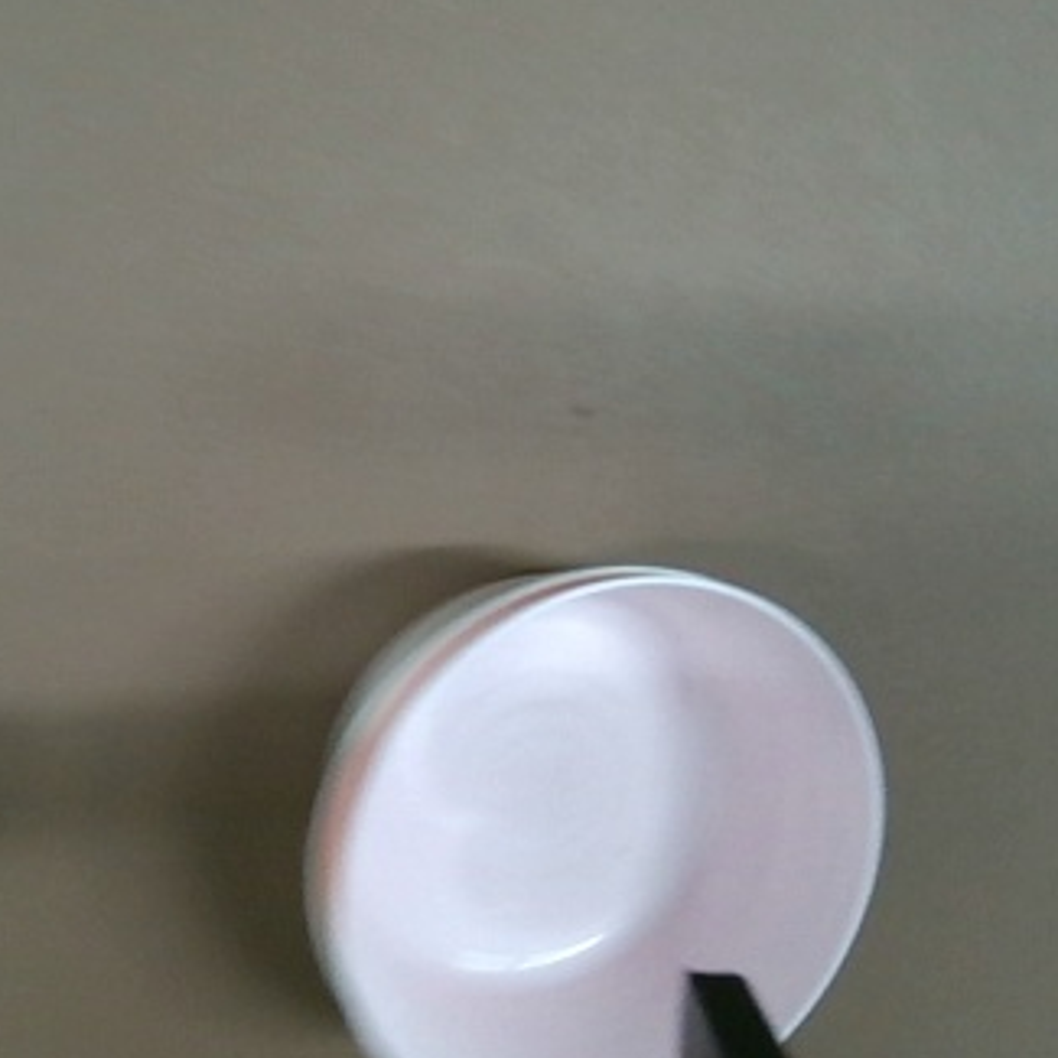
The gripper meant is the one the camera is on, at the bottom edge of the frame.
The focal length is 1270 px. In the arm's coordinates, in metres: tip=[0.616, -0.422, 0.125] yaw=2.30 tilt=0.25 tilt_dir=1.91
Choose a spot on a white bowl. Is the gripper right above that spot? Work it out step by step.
White bowl: pixel (402, 678)
Spot straight below the gripper: (234, 763)
Error right in the picture ≈ 0.030 m
Error up in the picture ≈ 0.025 m
Picture right, in the arm's axes = (cos(yaw), sin(yaw)) = (cos(2.30), sin(2.30)) = (-0.666, 0.746)
Picture up, in the arm's axes = (-sin(yaw), cos(yaw)) = (-0.746, -0.666)
Move = error right × picture right + error up × picture up = 0.030 × (-0.666, 0.746) + 0.025 × (-0.746, -0.666) = (-0.039, 0.006) m
Target = tip + move = (0.616, -0.422) + (-0.039, 0.006) = (0.577, -0.416) m
Distance to move = √((-0.039)² + 0.006²) = 0.039 m
Lined up (within 0.02 m)? 0.039 ≥ 0.02, so no
